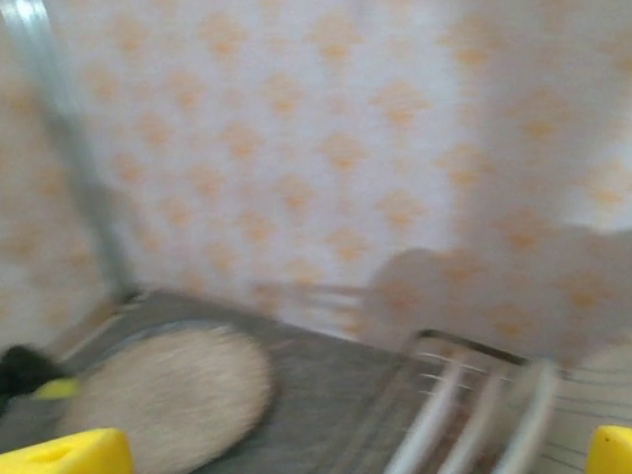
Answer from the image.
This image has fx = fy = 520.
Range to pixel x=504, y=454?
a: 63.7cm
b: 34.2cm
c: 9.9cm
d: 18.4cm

b

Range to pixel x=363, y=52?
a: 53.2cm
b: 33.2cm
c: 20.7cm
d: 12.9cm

a

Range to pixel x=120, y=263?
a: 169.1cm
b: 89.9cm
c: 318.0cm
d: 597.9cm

b

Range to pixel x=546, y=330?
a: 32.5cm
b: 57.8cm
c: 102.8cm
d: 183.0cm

b

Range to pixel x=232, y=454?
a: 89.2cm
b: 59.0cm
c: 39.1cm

b

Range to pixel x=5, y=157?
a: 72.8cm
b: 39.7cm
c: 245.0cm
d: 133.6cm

a

